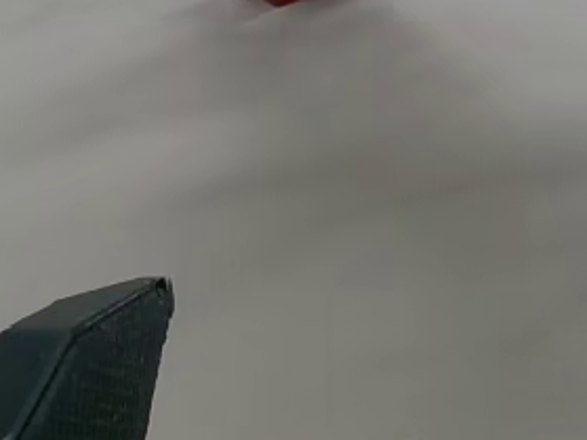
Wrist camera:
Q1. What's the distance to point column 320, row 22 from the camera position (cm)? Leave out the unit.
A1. 38.3

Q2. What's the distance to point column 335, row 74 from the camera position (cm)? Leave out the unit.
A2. 34.2

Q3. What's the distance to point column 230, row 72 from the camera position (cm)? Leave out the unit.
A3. 36.3

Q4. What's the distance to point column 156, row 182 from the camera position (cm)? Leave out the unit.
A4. 30.7

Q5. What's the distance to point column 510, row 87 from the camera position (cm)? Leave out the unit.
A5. 30.6

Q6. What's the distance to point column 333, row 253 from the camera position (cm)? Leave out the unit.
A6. 25.3

